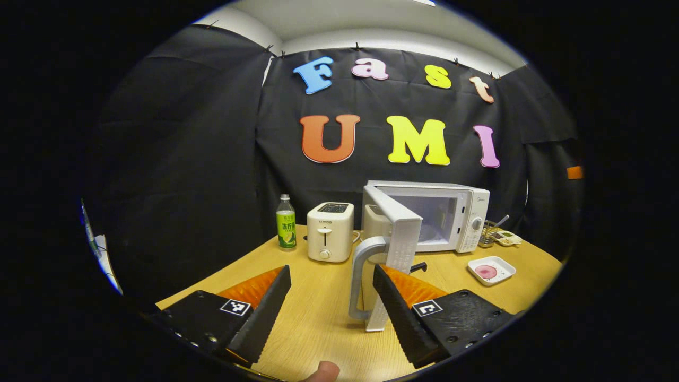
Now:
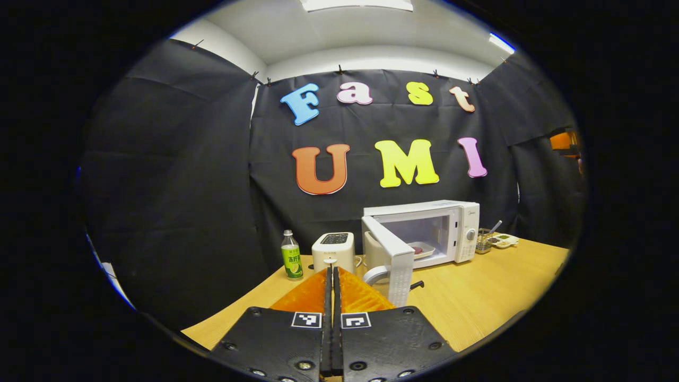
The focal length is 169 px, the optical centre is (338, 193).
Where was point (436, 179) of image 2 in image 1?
[446, 162]
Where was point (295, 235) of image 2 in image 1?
[292, 201]
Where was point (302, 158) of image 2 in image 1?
[309, 125]
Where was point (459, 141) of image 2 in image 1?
[475, 128]
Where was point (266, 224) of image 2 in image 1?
[266, 191]
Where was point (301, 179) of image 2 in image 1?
[306, 146]
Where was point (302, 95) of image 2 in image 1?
[316, 67]
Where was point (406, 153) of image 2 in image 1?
[419, 130]
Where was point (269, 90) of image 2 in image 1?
[283, 62]
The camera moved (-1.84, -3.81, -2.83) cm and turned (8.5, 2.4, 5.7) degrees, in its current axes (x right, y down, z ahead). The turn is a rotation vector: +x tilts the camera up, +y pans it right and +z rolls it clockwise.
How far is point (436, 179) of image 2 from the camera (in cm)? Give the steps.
Match in image 1: (446, 162)
Lens distortion: too large to triangulate
Estimated depth ≈ 80.1 cm
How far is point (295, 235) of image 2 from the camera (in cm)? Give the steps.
Match in image 1: (292, 201)
Lens distortion: too large to triangulate
Estimated depth ≈ 83.8 cm
